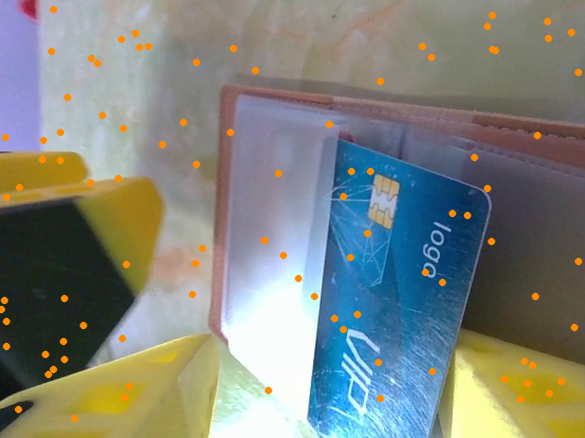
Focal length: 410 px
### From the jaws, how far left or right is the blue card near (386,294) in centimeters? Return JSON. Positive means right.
{"right_cm": 1.5}

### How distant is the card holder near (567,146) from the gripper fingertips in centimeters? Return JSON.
{"result_cm": 6.6}

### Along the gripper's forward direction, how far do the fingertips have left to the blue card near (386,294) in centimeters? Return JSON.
{"result_cm": 0.8}

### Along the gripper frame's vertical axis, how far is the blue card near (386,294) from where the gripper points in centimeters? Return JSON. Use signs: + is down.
{"down_cm": -0.9}

